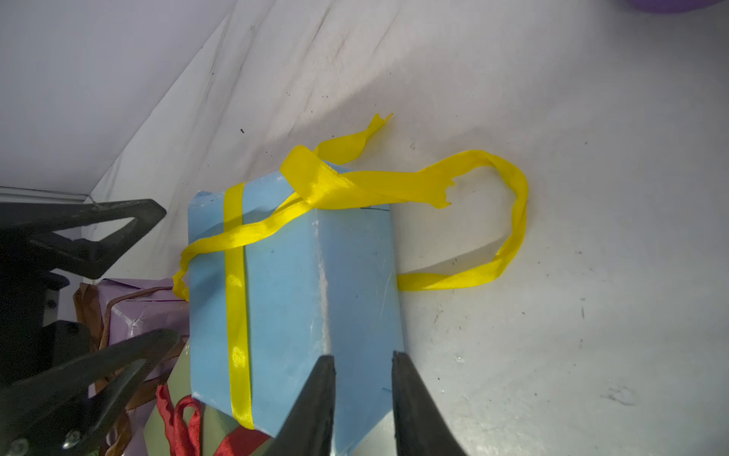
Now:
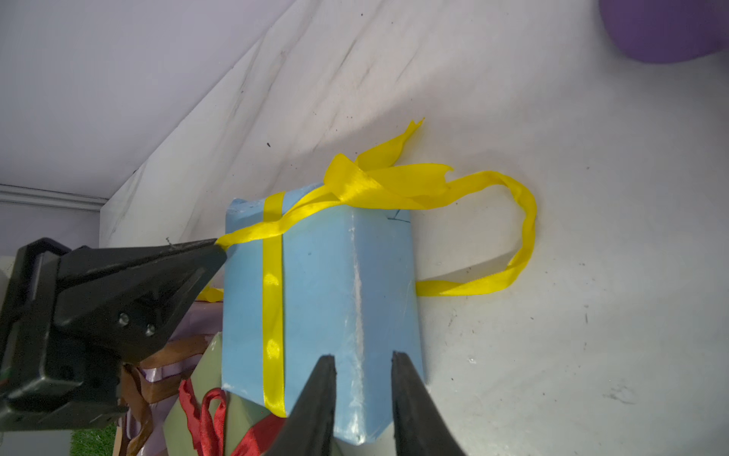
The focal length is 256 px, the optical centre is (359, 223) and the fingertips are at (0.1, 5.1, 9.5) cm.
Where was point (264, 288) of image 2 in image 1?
[227, 290]
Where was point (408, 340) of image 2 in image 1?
[388, 340]
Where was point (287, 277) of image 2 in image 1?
[251, 277]
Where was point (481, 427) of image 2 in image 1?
[469, 429]
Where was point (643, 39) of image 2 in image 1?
out of view
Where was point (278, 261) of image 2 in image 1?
[240, 260]
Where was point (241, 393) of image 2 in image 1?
[210, 403]
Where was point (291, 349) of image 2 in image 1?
[256, 357]
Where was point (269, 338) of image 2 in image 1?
[234, 345]
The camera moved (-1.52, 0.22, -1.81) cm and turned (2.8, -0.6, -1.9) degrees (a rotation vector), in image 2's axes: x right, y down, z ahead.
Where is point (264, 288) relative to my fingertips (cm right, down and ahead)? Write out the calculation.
In image 1: (227, 290)
Lens distortion: small
Without the rotation = (227, 290) rotated by (-2.8, 0.6, 1.9) degrees = (226, 299)
Shift in x = 226 - 264 = -38 px
Pixels from centre = 226 - 359 = -133 px
Depth = (focal length * move right - pixels from centre * move ahead) / shift = (256 * (-1.52) - (-133) * (-1.81)) / (-38) = (-389.12 - 240.73) / (-38) = -629.85 / (-38) = 16.6 cm
Right of the camera ~ -6.2 cm
Down from the camera ~ 3.9 cm
Offset = (right, down, depth) - fingertips = (-6.2, 3.9, 16.6) - (0.1, 5.1, 9.5) = (-6.3, -1.2, 7.1) cm
If I closed now, would that point be between the fingertips? no
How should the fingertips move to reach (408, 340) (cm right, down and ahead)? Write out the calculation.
In image 1: (388, 340)
Lens distortion: small
Without the rotation = (388, 340) rotated by (-2.8, 0.6, 1.9) degrees = (387, 357)
Shift in x = 387 - 408 = -21 px
Pixels from centre = 387 - 359 = 28 px
Depth = (focal length * move right - pixels from centre * move ahead) / shift = (256 * (-1.52) - 28 * (-1.81)) / (-21) = (-389.12 - (-50.68)) / (-21) = -338.44 / (-21) = 16.1 cm
Right of the camera ~ 3.1 cm
Down from the camera ~ 6.9 cm
Offset = (right, down, depth) - fingertips = (3.1, 6.9, 16.1) - (0.1, 5.1, 9.5) = (3.0, 1.8, 6.6) cm
If I closed now, would that point be between the fingertips? no
